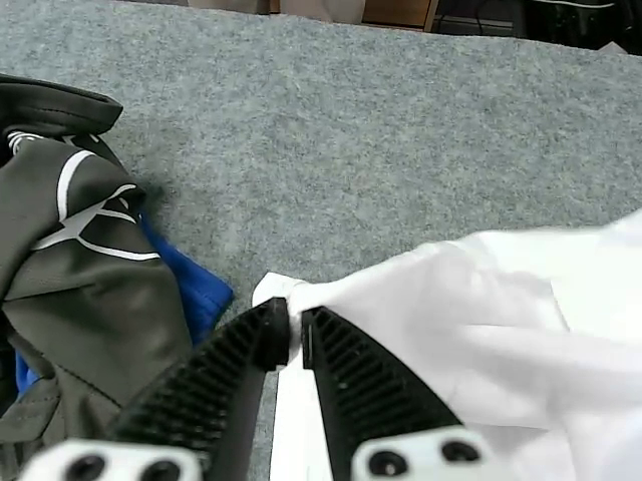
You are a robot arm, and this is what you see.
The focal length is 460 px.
Q: Find the real distance, not the image one, between the blue shirt at pixel (x=192, y=285) and the dark grey garment at pixel (x=79, y=272). Reply in plain English.
A: 62 millimetres
Q: Camera distance of the blue shirt at pixel (x=192, y=285)? Reply in plain English.
A: That's 261 millimetres.
Q: Give me the range from the camera to the dark grey garment at pixel (x=79, y=272). Reply in plain English.
A: I'd say 217 millimetres.
Q: Does the spot at pixel (x=217, y=116) lie beyond 200 millimetres of the camera?
A: Yes.
Q: Checking: how far is the spot at pixel (x=530, y=123) from my camera right now? Reply in plain English.
A: It's 296 millimetres away.
Q: How far does the camera sit from the spot at pixel (x=373, y=446)? Reply in plain English.
A: It's about 76 millimetres away.
Q: Estimate the camera's range to the spot at pixel (x=445, y=423). Reply in plain English.
A: It's 84 millimetres away.
